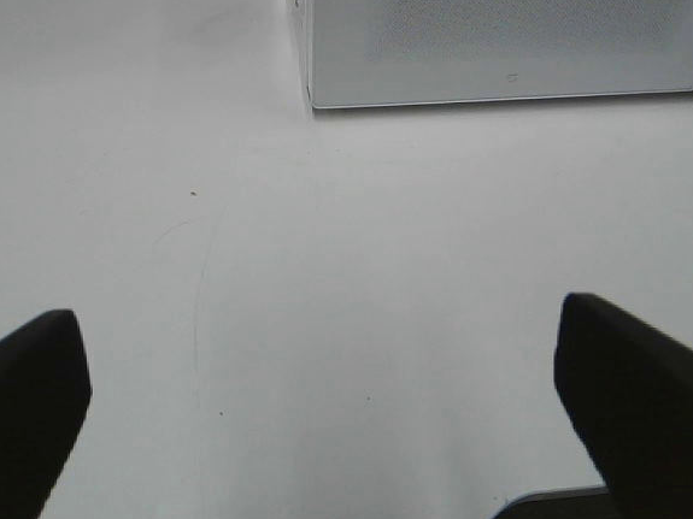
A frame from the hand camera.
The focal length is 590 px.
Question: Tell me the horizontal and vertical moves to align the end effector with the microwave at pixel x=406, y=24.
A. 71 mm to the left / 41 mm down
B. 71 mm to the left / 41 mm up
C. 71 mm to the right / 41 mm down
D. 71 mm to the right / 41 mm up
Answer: D.

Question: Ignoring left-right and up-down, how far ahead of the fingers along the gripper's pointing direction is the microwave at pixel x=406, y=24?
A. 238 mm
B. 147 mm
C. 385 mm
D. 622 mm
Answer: C.

